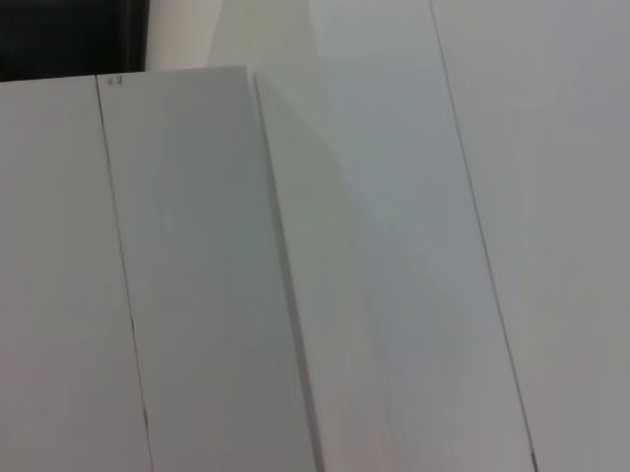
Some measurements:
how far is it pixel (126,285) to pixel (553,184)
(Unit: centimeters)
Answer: Roughly 108.2 cm.
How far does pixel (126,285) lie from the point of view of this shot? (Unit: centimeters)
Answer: 139.2 cm.
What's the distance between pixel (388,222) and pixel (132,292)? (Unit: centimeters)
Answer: It comes to 75.5 cm.
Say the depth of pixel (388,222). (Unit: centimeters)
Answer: Approximately 88.5 cm.
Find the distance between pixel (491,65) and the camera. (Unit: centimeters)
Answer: Close to 61.4 cm.
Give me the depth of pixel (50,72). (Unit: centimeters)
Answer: It's roughly 387.4 cm from the lens.
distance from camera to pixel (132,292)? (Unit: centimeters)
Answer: The depth is 139.2 cm.
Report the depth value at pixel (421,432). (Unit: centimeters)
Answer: Approximately 88.5 cm.
